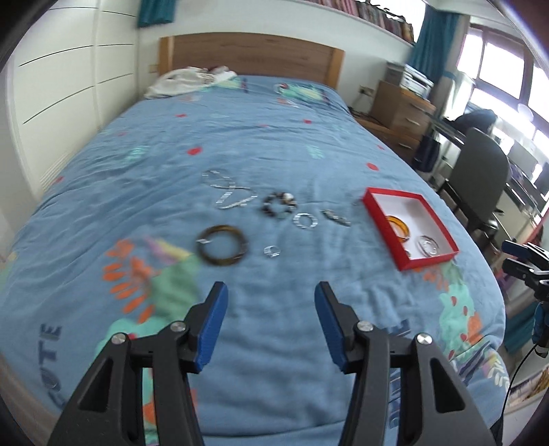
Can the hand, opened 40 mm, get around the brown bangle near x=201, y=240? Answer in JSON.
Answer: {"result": false}
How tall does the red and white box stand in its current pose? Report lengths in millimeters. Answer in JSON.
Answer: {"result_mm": 32}
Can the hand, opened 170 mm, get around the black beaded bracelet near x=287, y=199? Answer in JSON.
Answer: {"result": true}
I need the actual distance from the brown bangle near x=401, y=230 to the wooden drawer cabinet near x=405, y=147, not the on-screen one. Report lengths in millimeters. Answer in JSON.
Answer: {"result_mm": 1760}
